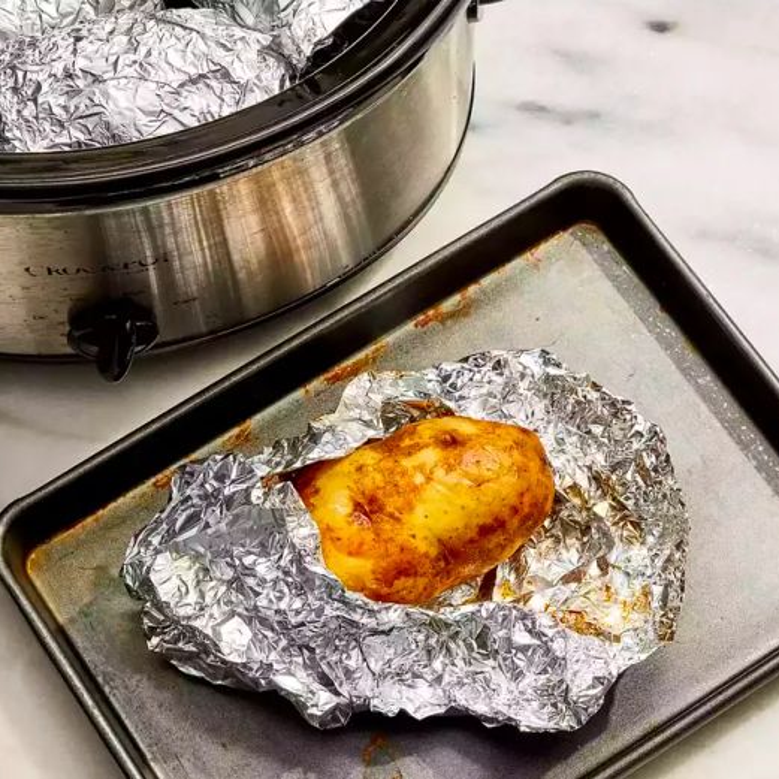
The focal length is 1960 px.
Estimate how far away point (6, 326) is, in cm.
86.5
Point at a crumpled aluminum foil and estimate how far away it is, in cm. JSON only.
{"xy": [458, 643], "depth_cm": 81.9}
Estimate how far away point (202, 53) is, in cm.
81.9
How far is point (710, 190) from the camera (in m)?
0.98
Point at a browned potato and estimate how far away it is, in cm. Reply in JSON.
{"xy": [426, 504], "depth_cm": 80.5}
